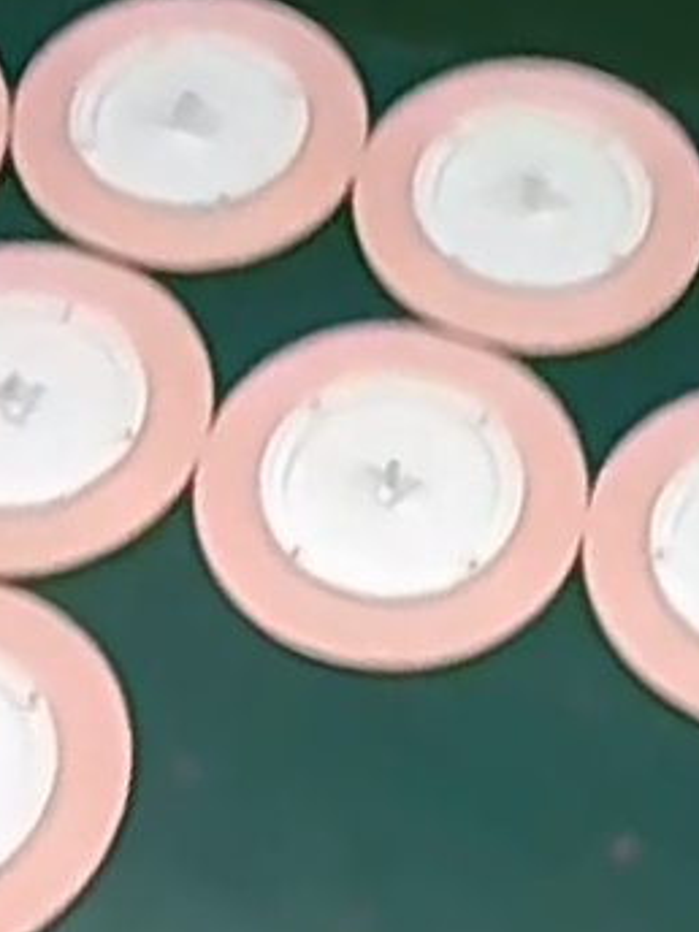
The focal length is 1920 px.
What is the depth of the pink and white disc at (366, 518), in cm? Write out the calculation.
Edges: (193, 496), (588, 496)
Real span ≈ 10.5 cm
Apparent span = 588 - 193 = 395 px
Depth = focal length × real span / apparent span = 1920 × 10.5 / 395 = 51.0 cm
